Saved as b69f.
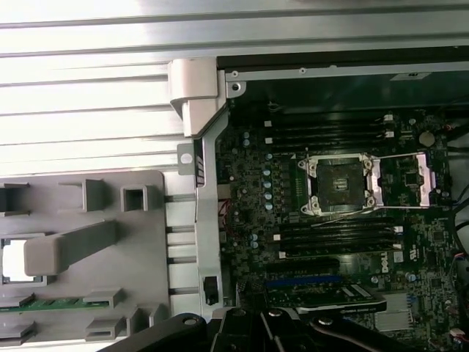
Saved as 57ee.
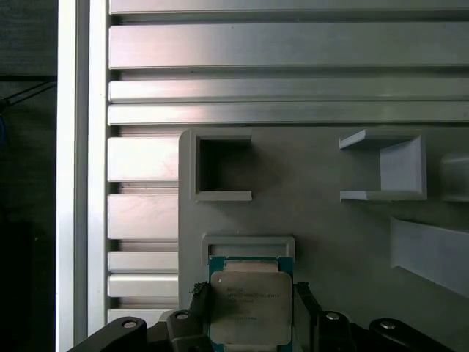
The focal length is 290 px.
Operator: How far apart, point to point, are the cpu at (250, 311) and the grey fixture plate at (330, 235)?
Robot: 7.8 centimetres
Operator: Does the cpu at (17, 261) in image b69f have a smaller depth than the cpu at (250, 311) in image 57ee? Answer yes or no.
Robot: no
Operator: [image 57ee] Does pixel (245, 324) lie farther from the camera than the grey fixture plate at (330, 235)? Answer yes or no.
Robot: no
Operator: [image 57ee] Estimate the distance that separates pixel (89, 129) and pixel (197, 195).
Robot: 10.6 centimetres
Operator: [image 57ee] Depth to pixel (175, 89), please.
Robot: 20.5 centimetres
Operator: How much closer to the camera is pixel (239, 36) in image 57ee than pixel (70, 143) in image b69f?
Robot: 17.3 centimetres
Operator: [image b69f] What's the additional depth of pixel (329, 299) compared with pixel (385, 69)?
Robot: 8.4 centimetres
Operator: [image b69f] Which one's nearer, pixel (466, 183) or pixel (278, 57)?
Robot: pixel (278, 57)
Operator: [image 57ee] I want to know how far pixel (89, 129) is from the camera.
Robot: 20.5 centimetres
